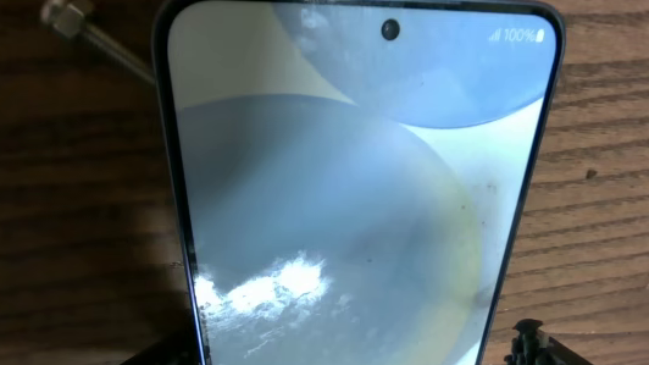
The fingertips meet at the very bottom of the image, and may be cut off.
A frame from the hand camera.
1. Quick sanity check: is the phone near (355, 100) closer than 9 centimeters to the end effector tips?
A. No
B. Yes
B. Yes
